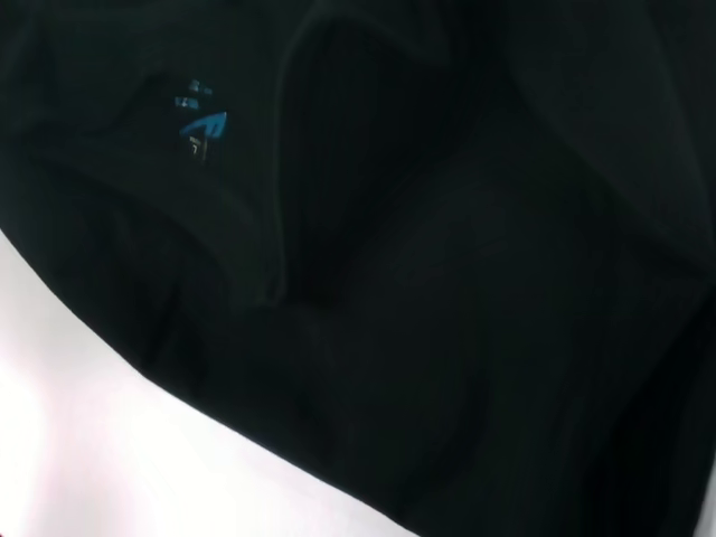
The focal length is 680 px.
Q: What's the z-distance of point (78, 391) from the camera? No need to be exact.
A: Maybe 38 centimetres.
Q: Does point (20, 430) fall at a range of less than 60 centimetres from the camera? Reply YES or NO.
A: YES
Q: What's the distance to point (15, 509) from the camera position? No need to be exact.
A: That's 42 centimetres.
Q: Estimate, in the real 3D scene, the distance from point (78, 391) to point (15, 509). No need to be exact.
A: Close to 10 centimetres.
